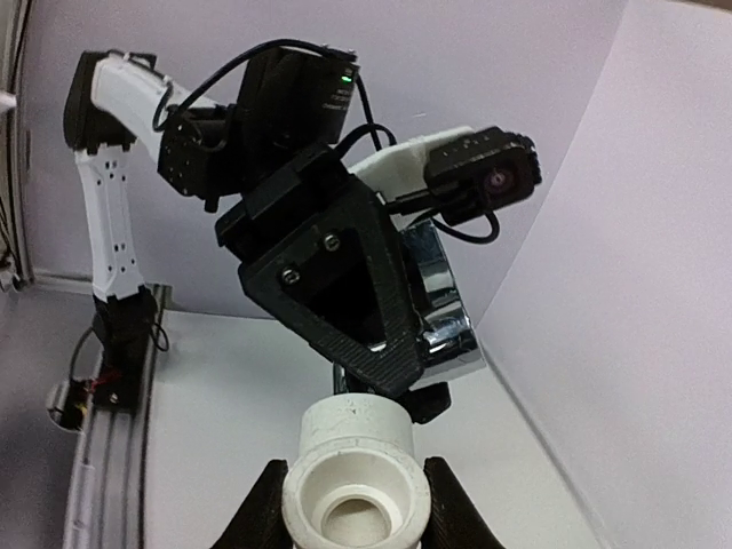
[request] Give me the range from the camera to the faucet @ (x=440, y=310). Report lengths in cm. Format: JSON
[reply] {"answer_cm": 13.3}
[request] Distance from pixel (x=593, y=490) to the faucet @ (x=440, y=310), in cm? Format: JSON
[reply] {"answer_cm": 74.1}
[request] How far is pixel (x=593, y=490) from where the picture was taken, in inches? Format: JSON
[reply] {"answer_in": 23.2}
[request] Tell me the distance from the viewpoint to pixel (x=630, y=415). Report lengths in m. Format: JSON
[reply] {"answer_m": 0.561}
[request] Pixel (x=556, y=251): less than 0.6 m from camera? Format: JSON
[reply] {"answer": false}
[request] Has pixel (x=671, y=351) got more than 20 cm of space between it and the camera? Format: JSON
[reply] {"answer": true}
